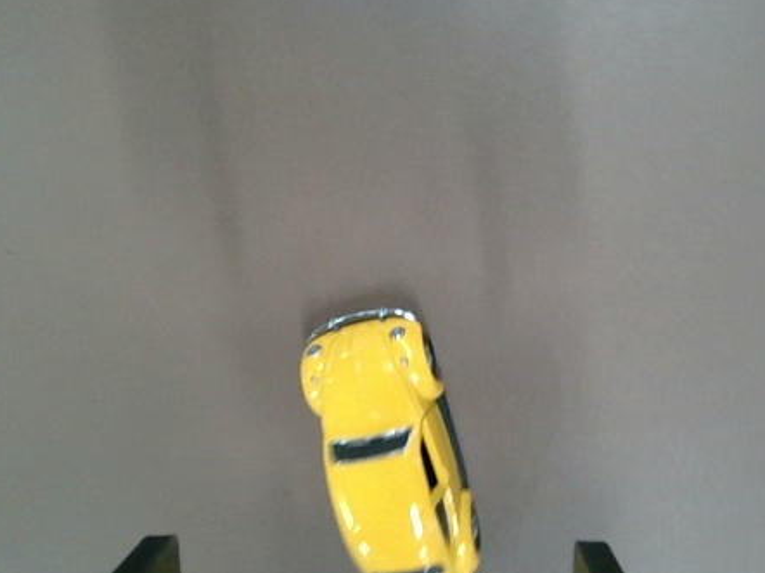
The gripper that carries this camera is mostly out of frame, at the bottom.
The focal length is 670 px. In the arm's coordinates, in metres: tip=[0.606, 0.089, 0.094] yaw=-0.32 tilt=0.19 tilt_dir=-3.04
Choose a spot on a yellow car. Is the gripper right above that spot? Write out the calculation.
Yellow car: pixel (400, 497)
Going straight down, the gripper lands at: (421, 461)
Error right in the image ≈ -0.007 m
Error up in the image ≈ -0.013 m
Image right, in the arm's axes = (cos(yaw), sin(yaw)) = (cos(-0.32), sin(-0.32)) = (0.949, -0.315)
Image up, in the arm's axes = (-sin(yaw), cos(yaw)) = (0.315, 0.949)
Move = error right × image right + error up × image up = -0.007 × (0.949, -0.315) + (-0.013) × (0.315, 0.949) = (-0.011, -0.010) m
Goal = tip + move = (0.606, 0.089) + (-0.011, -0.010) = (0.595, 0.079) m
Length of the move = √((-0.011)² + (-0.010)²) = 0.015 m
Lined up (within 0.02 m)? 0.015 < 0.02, so yes
